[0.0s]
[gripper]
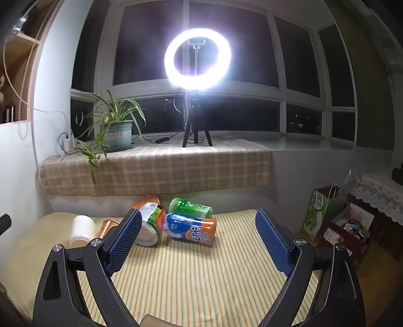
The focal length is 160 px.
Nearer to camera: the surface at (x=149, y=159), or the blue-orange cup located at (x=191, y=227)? the blue-orange cup located at (x=191, y=227)
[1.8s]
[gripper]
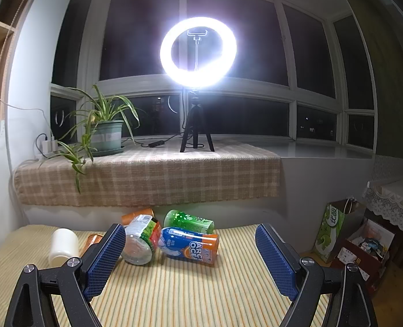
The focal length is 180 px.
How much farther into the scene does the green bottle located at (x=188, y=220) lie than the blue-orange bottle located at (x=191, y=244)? 0.080 meters
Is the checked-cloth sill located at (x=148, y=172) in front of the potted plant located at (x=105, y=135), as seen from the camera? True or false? true
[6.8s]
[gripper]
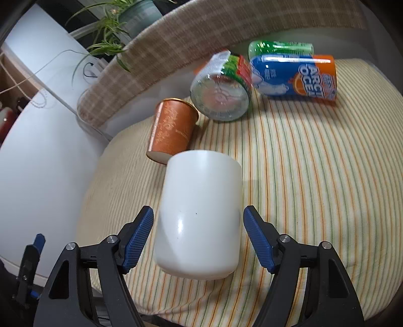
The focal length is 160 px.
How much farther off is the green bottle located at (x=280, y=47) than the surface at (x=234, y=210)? 0.058 meters
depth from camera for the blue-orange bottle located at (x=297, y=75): 0.133 meters
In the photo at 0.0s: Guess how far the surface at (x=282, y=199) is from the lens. 0.556 meters
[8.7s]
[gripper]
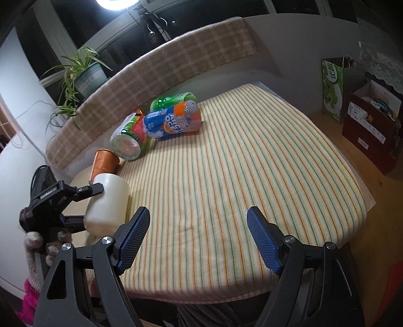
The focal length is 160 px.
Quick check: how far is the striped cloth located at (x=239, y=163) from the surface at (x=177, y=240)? 0.132 meters
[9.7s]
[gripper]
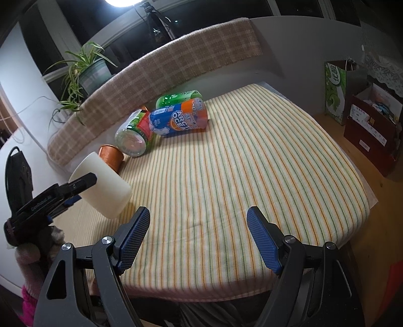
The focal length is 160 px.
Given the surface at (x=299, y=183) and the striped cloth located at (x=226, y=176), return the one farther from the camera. the striped cloth located at (x=226, y=176)
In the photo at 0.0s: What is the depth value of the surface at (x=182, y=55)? 0.987 meters
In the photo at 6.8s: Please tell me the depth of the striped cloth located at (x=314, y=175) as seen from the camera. 0.121 meters
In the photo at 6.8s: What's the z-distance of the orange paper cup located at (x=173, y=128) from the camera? 0.198 meters
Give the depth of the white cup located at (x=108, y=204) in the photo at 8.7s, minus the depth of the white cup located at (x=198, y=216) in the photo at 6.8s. 0.107 meters
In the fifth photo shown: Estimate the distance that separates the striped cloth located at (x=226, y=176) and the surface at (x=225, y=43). 0.363 meters
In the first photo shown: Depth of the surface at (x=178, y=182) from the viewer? 0.471 meters
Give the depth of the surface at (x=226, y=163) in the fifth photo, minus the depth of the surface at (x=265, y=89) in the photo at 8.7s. -0.082 meters
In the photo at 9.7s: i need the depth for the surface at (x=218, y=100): 0.372 meters
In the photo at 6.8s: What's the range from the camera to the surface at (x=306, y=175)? 0.126 meters
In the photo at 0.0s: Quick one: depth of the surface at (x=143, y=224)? 0.306 meters
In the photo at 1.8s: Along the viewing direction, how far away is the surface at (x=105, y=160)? 0.435 meters
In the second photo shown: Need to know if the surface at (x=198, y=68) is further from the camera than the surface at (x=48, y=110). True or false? false
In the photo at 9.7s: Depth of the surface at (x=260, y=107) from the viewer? 0.282 meters
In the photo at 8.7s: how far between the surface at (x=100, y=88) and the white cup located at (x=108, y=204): 0.364 meters
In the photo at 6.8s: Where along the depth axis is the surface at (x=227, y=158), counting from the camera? 0.118 meters
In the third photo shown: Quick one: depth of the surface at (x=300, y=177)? 0.129 meters
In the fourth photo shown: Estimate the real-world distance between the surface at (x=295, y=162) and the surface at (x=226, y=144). 0.115 meters
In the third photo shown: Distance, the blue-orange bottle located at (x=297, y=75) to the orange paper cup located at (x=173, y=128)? 0.175 meters
